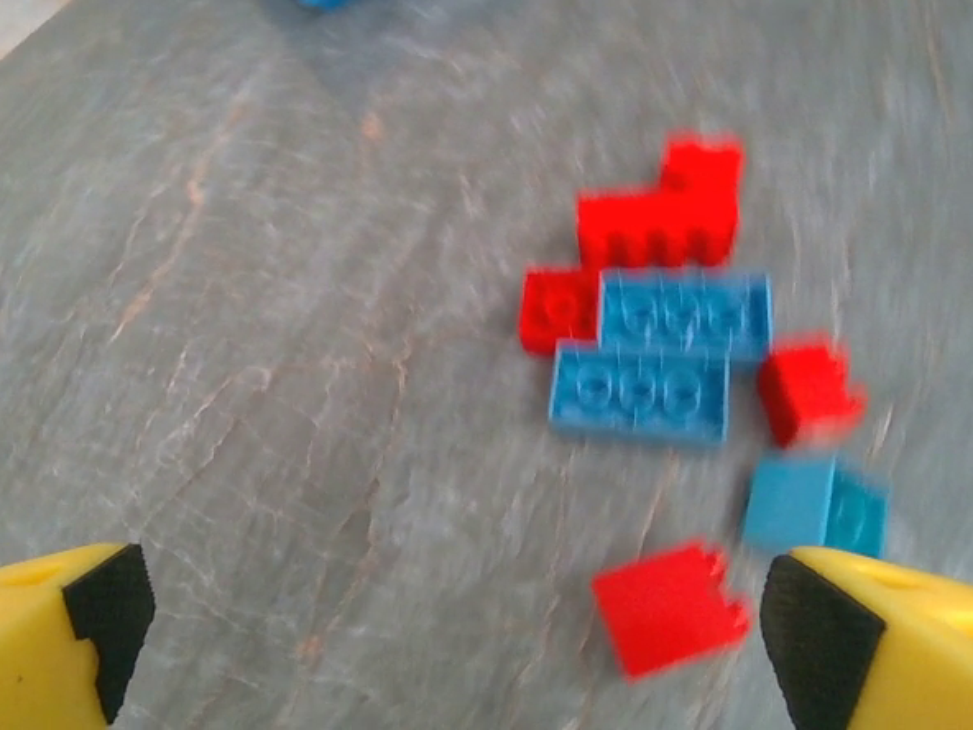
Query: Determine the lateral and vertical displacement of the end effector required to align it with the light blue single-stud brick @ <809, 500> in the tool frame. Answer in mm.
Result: right by 114; down by 66
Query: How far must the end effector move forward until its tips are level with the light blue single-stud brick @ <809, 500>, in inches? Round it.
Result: 4
